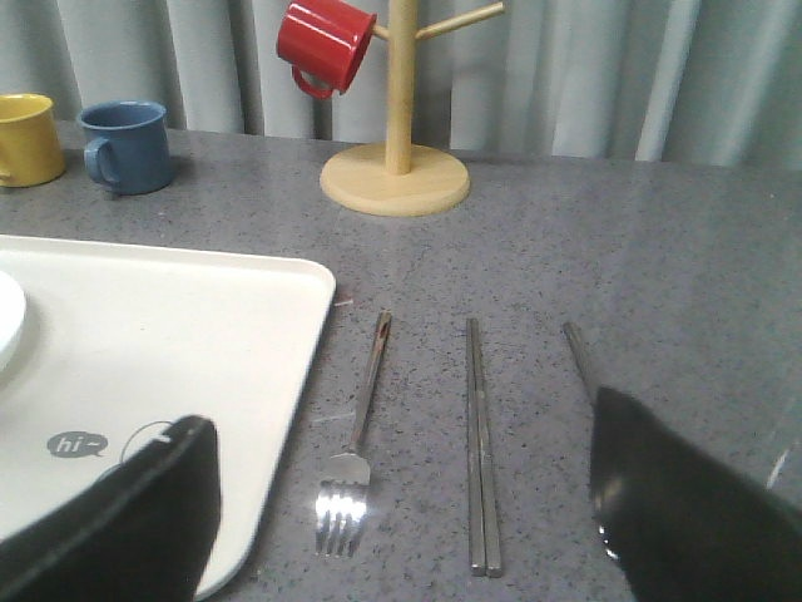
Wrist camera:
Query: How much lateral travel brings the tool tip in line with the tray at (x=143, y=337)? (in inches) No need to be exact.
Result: left: 7 inches
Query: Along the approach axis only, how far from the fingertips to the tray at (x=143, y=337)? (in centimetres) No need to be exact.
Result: ~27 centimetres
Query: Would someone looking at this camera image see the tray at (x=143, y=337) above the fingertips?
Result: yes
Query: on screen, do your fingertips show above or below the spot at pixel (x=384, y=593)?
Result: above
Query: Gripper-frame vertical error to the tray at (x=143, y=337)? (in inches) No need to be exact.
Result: down: 4 inches
